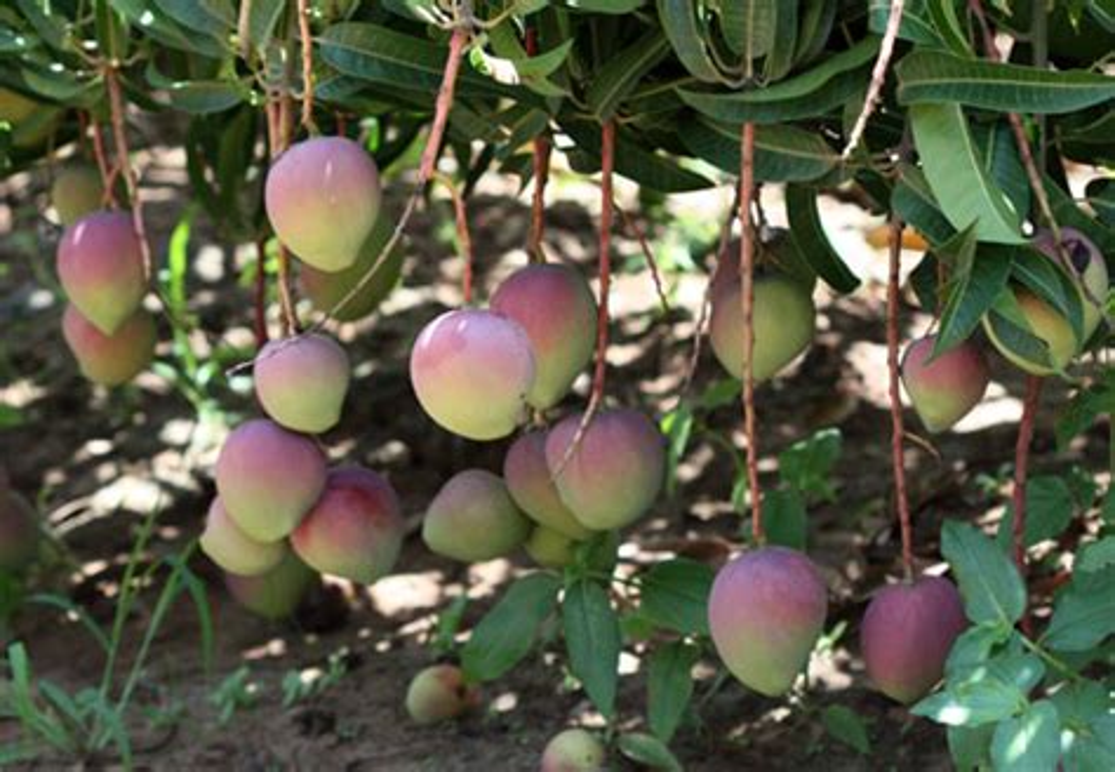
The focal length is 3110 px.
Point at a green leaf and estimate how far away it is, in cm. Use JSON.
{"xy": [401, 62], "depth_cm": 234.9}
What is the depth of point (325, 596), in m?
3.212
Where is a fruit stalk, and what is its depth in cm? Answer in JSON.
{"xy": [749, 321], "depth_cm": 230.1}
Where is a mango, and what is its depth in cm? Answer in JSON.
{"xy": [768, 617], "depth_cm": 229.3}
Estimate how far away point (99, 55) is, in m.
2.670
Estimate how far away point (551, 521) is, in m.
2.569
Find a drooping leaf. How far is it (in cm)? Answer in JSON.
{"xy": [791, 92], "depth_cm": 224.4}
